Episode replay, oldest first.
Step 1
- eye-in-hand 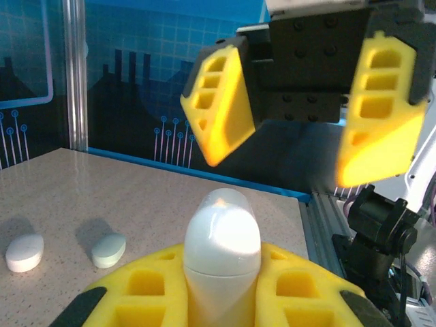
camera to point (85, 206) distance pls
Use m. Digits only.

0.529

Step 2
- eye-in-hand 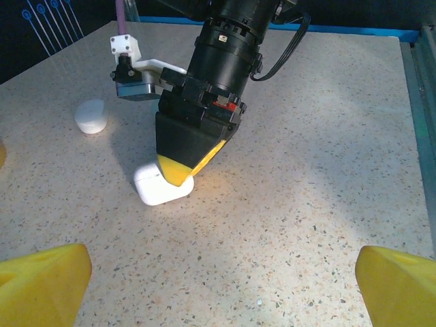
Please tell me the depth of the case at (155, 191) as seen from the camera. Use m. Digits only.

0.263

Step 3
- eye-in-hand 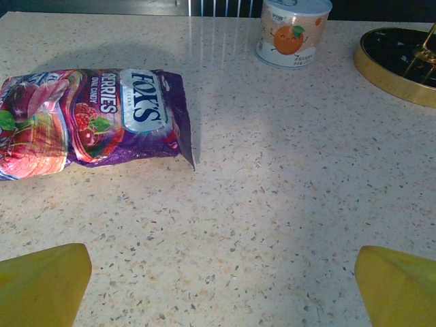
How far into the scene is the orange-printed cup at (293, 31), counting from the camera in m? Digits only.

0.281

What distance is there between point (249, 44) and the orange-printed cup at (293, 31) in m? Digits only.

0.081

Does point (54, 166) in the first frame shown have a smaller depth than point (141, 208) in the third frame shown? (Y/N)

N

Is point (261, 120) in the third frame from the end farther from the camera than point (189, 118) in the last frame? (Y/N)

N

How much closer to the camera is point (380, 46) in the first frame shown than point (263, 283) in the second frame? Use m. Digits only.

0.107

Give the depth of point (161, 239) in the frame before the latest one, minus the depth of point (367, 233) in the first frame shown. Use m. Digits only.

-0.145

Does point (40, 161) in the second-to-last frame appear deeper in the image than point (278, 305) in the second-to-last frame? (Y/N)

Y

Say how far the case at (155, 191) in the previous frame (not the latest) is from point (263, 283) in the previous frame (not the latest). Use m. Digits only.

0.130

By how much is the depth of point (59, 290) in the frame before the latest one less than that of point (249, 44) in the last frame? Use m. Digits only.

0.273

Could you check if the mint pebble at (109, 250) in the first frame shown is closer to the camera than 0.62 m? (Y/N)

Y

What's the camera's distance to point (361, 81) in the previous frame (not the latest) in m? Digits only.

0.413

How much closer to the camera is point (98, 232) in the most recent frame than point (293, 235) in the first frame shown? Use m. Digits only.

0.361

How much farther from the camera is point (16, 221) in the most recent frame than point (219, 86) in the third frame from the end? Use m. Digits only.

0.038

